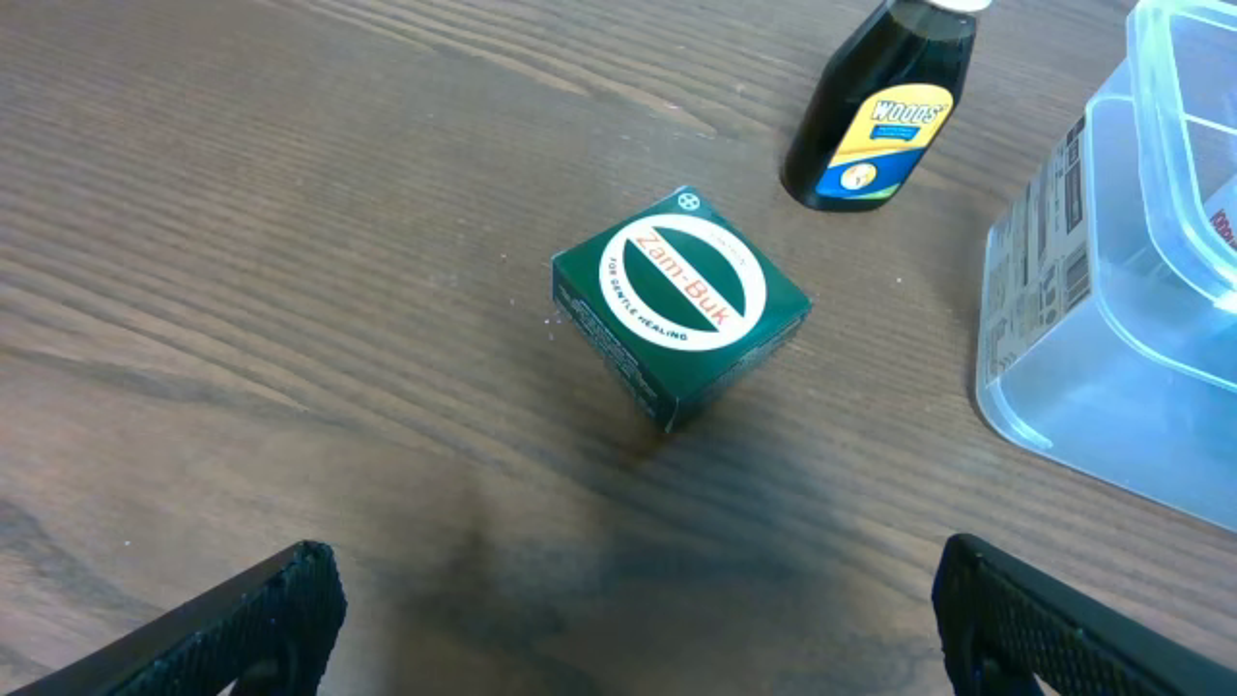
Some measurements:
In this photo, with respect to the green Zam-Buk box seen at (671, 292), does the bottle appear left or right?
Right.
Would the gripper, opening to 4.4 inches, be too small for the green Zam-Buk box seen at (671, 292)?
No.
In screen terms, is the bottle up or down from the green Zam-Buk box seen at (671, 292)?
Up.
